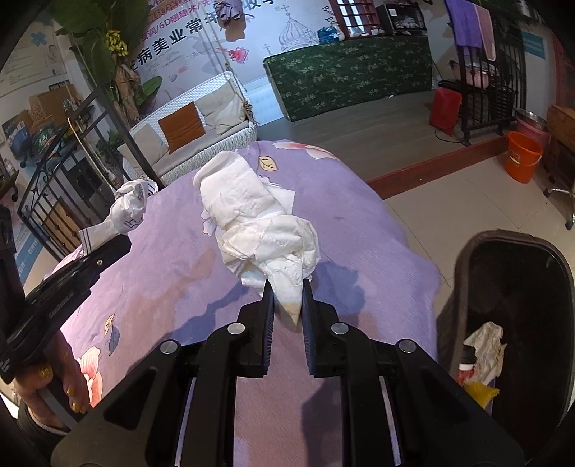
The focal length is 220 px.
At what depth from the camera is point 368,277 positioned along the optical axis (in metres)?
0.173

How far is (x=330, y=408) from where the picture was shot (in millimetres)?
119

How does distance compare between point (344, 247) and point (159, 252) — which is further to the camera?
point (159, 252)

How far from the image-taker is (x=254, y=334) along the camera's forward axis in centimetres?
7.7

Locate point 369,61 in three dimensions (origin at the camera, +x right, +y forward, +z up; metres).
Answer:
(0.824, 1.649, 1.762)

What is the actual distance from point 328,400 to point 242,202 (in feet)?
0.486

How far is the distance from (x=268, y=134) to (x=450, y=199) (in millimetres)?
1743

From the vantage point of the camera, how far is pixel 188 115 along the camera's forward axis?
5.034ft

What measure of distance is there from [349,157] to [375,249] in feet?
4.036

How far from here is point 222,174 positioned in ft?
0.420

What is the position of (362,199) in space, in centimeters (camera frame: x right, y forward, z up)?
(8.5, 24.6, 3.9)

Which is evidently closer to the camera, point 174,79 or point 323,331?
point 323,331

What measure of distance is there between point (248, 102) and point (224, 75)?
0.574m

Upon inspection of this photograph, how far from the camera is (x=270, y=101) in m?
2.259

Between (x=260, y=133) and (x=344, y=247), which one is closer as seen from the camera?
(x=344, y=247)

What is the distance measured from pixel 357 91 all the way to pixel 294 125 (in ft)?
2.551

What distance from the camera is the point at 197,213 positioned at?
37.5 cm

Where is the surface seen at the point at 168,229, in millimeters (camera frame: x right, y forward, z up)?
(-233, 382, 7)

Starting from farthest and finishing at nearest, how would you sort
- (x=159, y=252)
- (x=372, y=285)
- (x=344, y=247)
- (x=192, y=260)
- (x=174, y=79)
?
(x=174, y=79) → (x=159, y=252) → (x=192, y=260) → (x=344, y=247) → (x=372, y=285)

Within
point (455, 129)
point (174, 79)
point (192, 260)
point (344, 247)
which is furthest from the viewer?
point (174, 79)

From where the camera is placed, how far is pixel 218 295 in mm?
242

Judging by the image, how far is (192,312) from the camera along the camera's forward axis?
0.234 metres

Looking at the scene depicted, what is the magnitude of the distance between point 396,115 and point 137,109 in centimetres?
252.9
